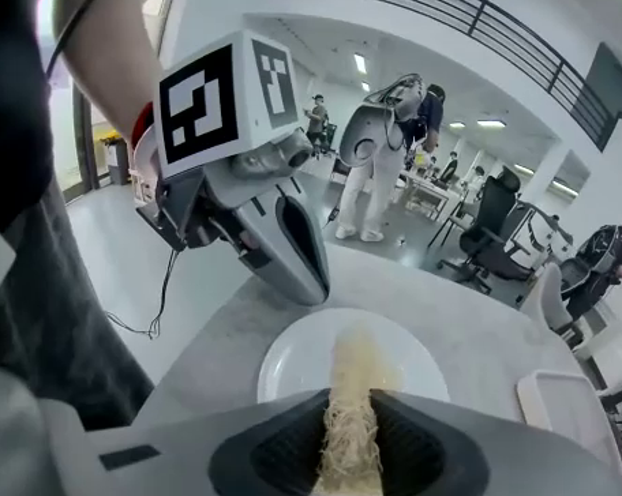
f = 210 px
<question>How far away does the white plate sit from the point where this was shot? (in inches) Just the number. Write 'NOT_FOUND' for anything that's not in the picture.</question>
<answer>5.8</answer>
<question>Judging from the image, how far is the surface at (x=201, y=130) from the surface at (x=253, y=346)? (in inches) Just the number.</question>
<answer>5.9</answer>
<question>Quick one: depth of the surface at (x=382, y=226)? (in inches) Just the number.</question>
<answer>90.8</answer>
